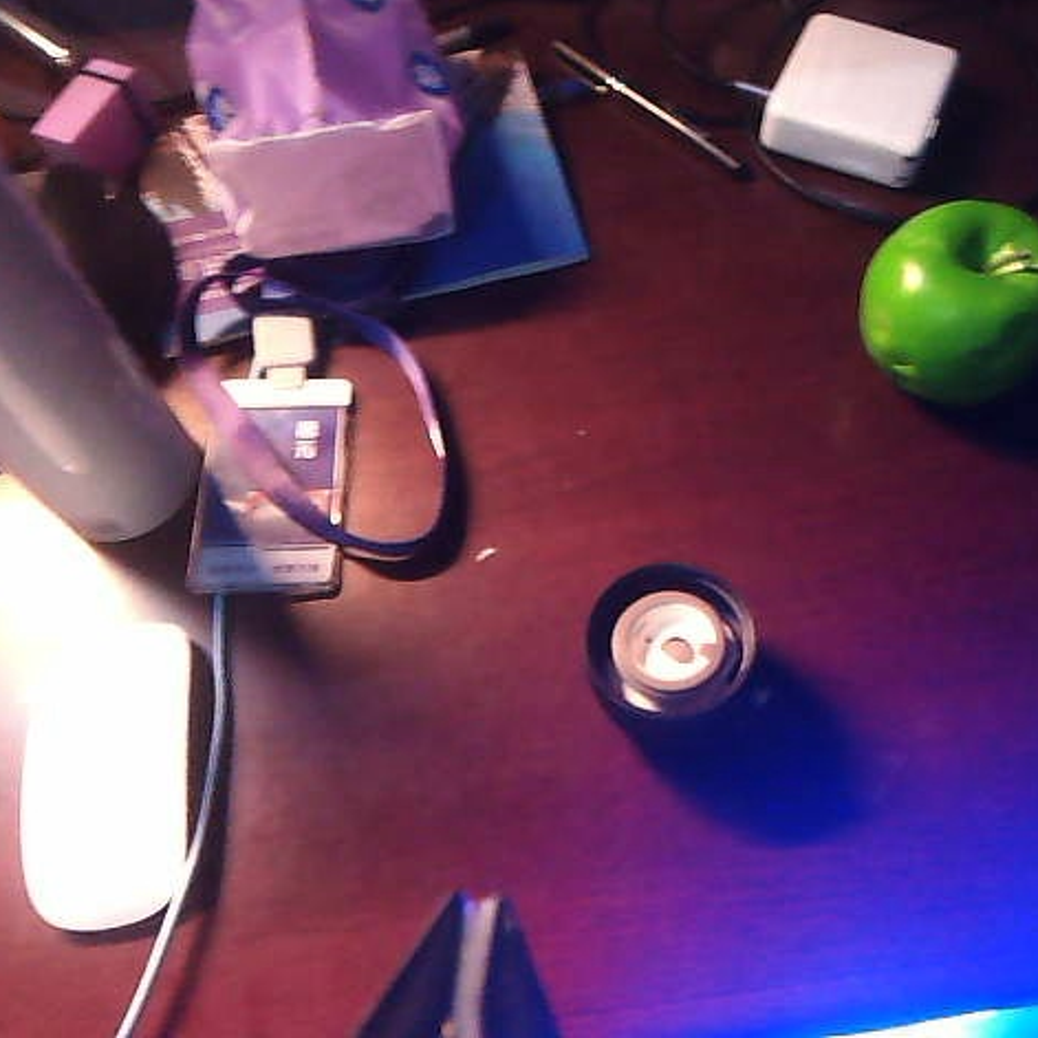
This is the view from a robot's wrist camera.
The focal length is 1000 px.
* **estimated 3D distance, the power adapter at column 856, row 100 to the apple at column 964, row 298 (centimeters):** 16
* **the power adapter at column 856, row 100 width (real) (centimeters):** 8
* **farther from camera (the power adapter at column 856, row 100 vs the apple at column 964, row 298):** power adapter
